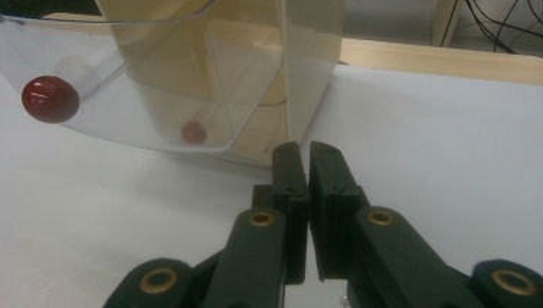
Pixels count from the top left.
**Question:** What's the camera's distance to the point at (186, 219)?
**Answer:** 24.0 cm

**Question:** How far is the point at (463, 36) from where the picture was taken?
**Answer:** 156.1 cm

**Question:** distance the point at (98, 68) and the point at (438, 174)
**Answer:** 23.9 cm

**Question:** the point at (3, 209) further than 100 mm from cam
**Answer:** yes

